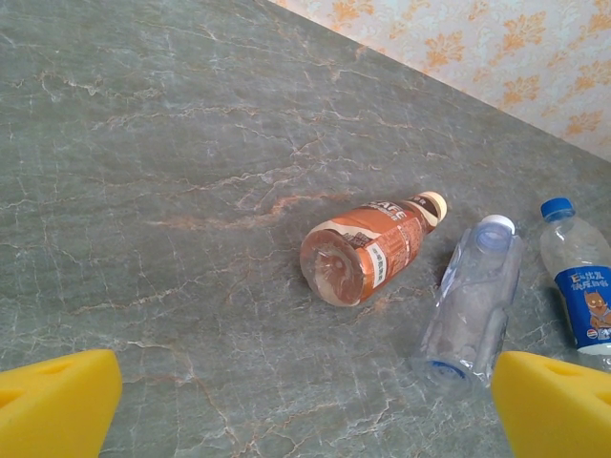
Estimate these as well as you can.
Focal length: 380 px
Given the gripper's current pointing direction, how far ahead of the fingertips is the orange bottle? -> 13.6 cm
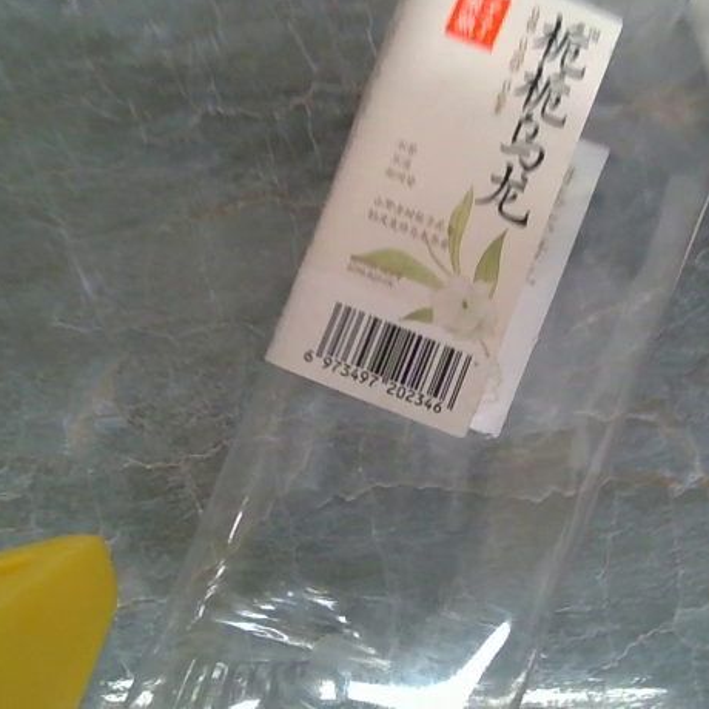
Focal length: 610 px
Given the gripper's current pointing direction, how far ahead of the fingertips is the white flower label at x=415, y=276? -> 2.7 cm
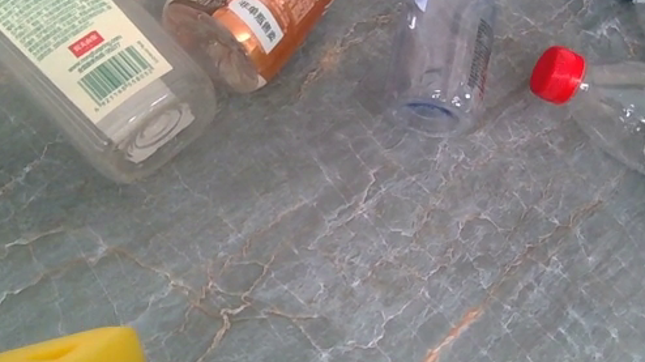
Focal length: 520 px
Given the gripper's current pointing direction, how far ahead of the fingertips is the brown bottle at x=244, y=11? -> 16.3 cm
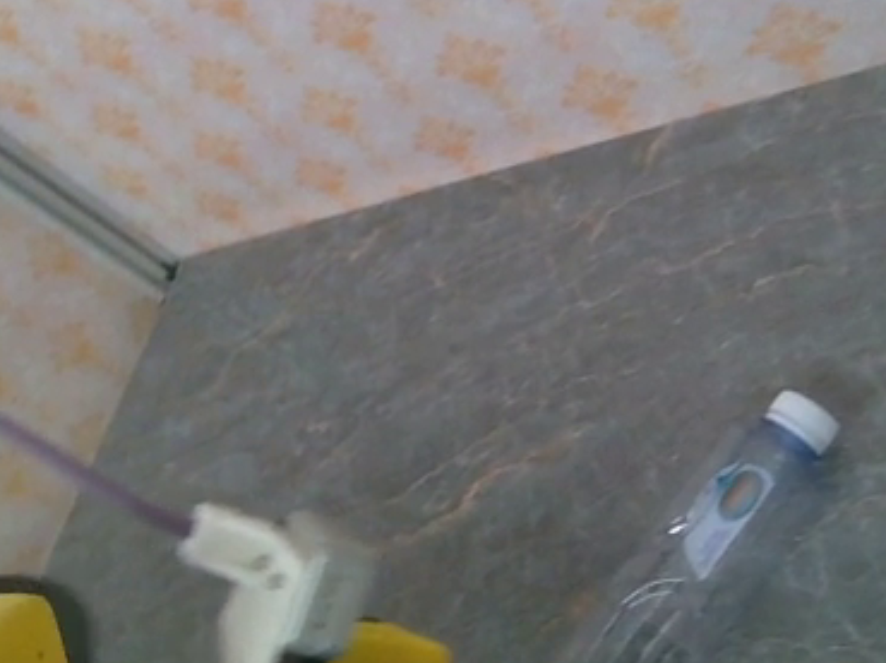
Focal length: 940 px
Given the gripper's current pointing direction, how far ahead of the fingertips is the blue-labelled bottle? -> 24.6 cm
